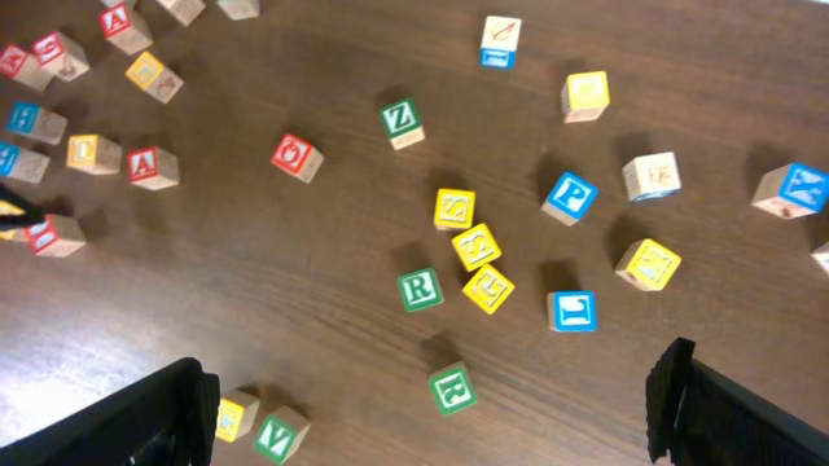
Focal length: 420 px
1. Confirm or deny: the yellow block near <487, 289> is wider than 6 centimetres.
no
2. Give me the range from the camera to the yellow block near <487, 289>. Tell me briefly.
34.0 centimetres.
